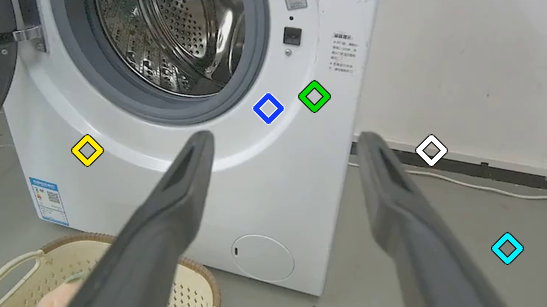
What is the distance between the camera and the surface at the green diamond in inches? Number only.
18.0
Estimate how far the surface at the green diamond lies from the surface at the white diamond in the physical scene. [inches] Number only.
27.3
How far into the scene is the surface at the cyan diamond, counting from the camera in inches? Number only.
32.0
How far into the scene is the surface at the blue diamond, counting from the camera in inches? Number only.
19.9
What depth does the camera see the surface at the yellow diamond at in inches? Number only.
24.5
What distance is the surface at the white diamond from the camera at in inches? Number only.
40.2
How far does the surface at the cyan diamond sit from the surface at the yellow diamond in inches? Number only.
35.1
